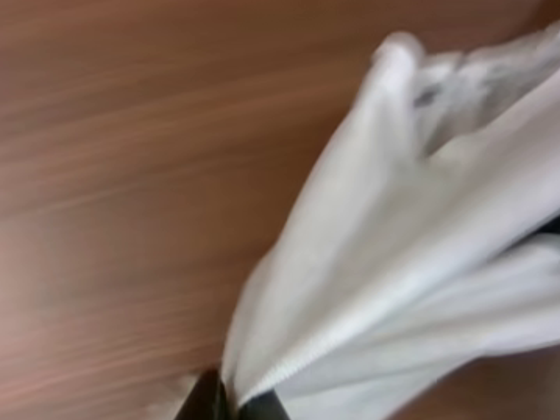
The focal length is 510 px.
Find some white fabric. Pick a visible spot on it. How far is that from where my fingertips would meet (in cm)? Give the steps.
Where the fingertips would meet: pixel (232, 395), depth: about 9.5 cm
White fabric: pixel (515, 128), depth: about 28.1 cm
Forward = object depth - fingertip depth = 28.1 - 9.5 = 18.6 cm
Right of the fingertips: about 15.6 cm
Down from the fingertips: about -8.2 cm
Straight-line distance = sqrt(forward^2 + right^2 + down^2) = sqrt(18.6^2 + 15.6^2 + (-8.2)^2) = 25.6 cm
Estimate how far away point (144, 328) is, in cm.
28.1
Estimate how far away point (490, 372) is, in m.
0.285
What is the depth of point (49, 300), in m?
0.281
